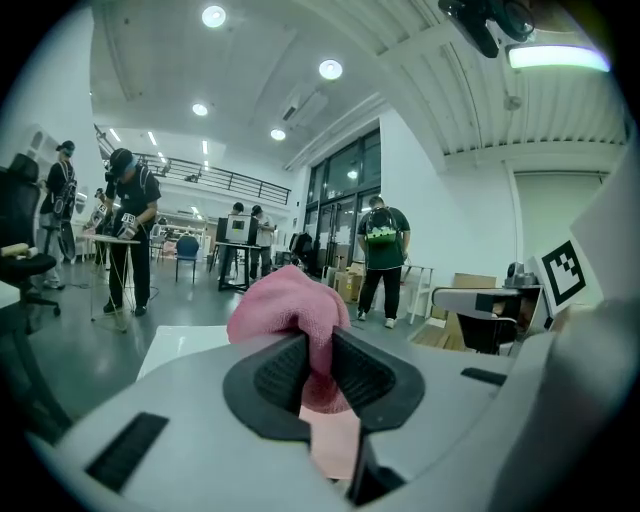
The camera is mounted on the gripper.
[request] Along the viewing direction, how far away is the cloth @ (x=284, y=299)?
[reply] approx. 0.10 metres
[request] Identify whichever of the spot at pixel (x=341, y=170) and the spot at pixel (x=414, y=273) lies farther from the camera.
[reply] the spot at pixel (x=341, y=170)
[request] Quick one: depth of the spot at pixel (x=287, y=291)?
[reply] approx. 0.11 metres
[request] Depth comparison between the spot at pixel (x=255, y=241) and the spot at pixel (x=393, y=177): which is farther?
[reply] the spot at pixel (x=393, y=177)
[request] Give me the range from the camera to the spot at pixel (x=262, y=260).
[reply] approx. 3.01 metres
